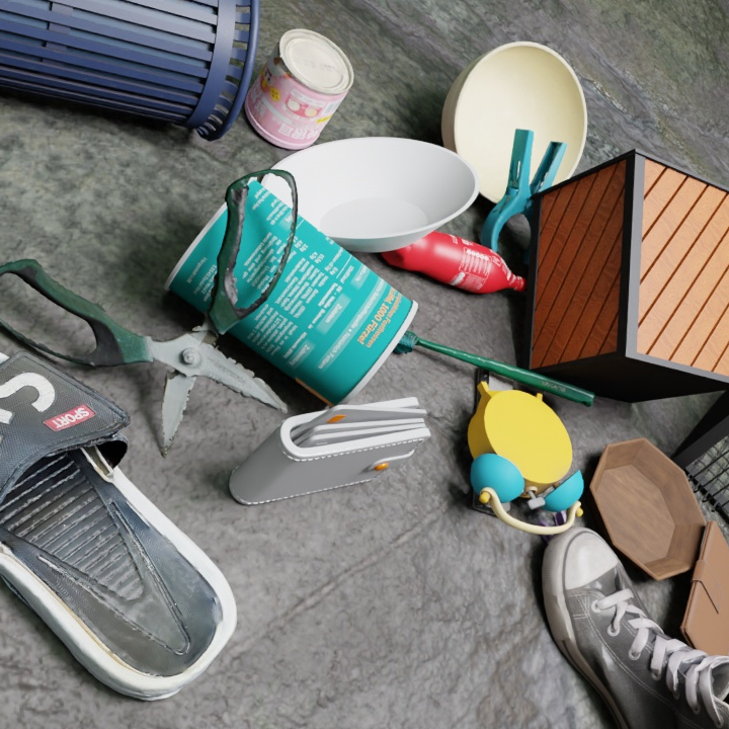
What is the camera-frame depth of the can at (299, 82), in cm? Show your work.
Edge pixels: (330, 39), (268, 141)
Physical size across the view ≈ 9.9 cm
Size in pixels = √((330 − 268)² + (141 − 39)²) = 119 px
Focal length ≈ 930 px
Depth = focal length × physical size / size in pixels = 930 × 9.9 / 119 = 77.4 cm
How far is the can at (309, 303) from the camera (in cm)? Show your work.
Edge pixels: (205, 225), (386, 359)
Physical size across the view ≈ 15.9 cm
Size in pixels = √((386 − 205)² + (359 − 225)²) = 225 px
Depth = focal length × physical size / size in pixels = 930 × 15.9 / 225 = 65.7 cm
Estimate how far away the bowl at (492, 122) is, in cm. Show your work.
Edge pixels: (496, 47), (496, 202)
Physical size across the view ≈ 14.9 cm
Size in pixels = 202 − 47 = 155 px
Depth = focal length × physical size / size in pixels = 930 × 14.9 / 155 = 89.4 cm
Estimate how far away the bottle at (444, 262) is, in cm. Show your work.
Edge pixels: (402, 247), (523, 289)
Physical size across the view ≈ 11.3 cm
Size in pixels = √((523 − 402)² + (289 − 247)²) = 128 px
Depth = focal length × physical size / size in pixels = 930 × 11.3 / 128 = 82.1 cm
